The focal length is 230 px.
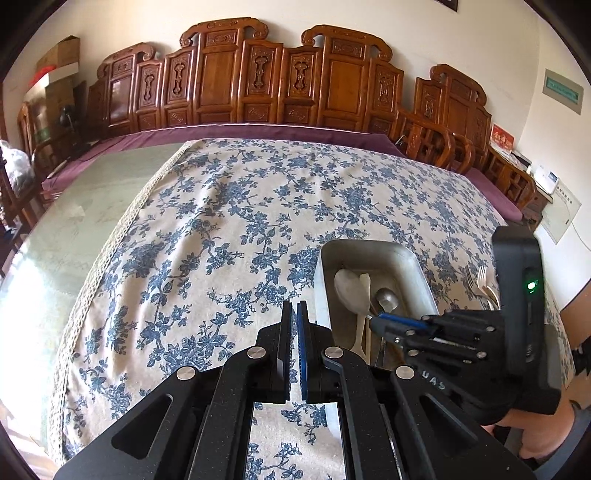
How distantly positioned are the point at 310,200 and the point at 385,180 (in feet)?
0.76

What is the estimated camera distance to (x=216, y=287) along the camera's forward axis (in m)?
0.26

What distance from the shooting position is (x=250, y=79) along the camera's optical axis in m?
0.96

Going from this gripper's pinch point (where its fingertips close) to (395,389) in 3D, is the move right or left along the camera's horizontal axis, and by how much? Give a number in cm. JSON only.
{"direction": "right", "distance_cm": 3.3}

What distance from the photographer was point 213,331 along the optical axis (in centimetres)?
22.1

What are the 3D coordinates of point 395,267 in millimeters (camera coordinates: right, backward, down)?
(134, -283, 22)

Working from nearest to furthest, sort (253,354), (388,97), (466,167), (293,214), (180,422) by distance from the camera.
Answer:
(180,422) < (253,354) < (293,214) < (466,167) < (388,97)

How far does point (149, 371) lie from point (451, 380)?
0.26 metres

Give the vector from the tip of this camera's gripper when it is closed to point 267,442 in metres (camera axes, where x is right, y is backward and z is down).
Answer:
(-0.024, -0.018, 0.136)

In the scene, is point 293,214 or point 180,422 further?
point 293,214

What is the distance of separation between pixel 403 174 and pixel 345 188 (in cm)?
23.0

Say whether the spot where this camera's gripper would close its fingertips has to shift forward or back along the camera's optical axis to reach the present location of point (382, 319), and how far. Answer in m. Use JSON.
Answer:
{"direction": "forward", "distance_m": 0.060}

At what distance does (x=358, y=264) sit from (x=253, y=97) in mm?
1176

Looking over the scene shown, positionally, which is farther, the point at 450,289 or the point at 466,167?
the point at 466,167

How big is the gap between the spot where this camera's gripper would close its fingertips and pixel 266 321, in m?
0.12

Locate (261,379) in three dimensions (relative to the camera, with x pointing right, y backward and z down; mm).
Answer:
(-12, -71, 45)

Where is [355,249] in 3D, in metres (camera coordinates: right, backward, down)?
(0.073, -0.268, -0.003)

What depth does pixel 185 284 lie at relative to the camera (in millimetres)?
256

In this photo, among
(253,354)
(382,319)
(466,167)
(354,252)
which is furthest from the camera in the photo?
(466,167)

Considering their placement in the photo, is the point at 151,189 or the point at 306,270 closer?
the point at 306,270

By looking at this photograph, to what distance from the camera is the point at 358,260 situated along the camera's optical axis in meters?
0.28

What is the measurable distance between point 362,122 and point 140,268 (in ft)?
4.25

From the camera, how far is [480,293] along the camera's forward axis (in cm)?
28.3

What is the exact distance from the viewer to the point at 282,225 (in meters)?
0.35

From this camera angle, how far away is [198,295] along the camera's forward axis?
0.25 meters

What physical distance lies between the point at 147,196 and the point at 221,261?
244mm

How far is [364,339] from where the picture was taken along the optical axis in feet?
0.74
